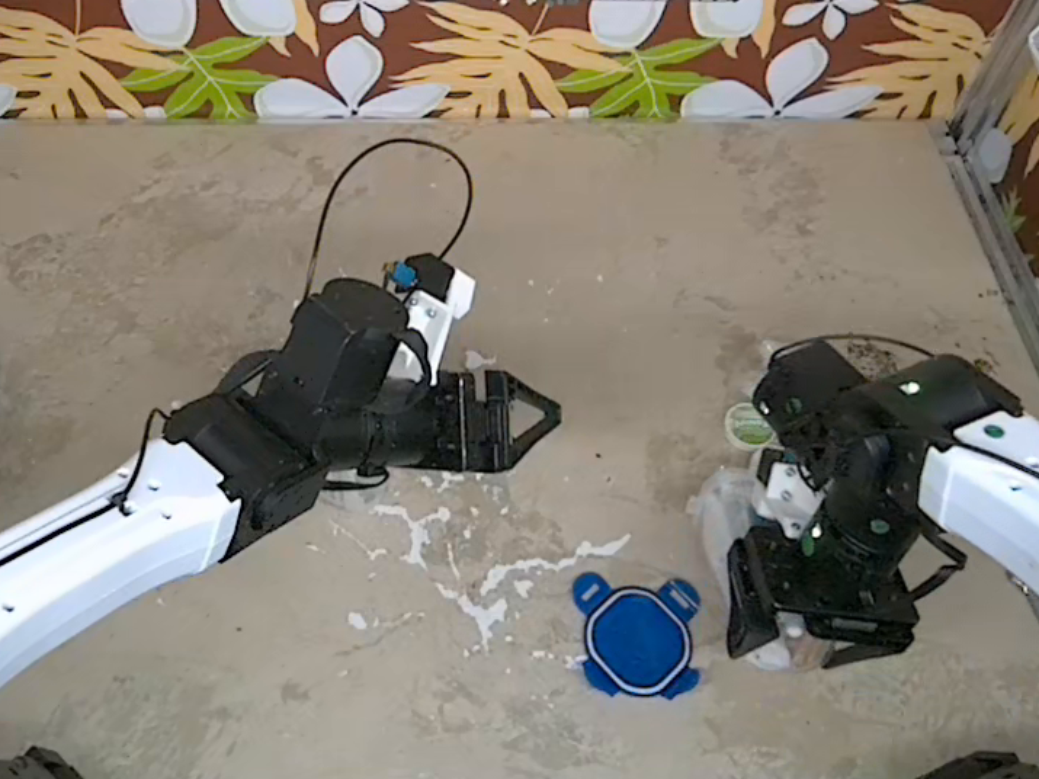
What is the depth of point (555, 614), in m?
0.881
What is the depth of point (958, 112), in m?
1.259
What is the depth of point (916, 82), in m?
1.225
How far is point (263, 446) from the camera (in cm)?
60.6
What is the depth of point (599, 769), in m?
0.811
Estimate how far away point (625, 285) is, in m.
1.095
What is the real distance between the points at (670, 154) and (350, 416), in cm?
67.2
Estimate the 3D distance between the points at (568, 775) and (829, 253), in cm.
60.3
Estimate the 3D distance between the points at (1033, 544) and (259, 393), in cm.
41.9
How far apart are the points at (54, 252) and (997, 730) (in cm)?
95.3
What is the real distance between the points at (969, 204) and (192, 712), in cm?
97.3
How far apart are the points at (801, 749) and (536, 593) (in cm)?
22.9
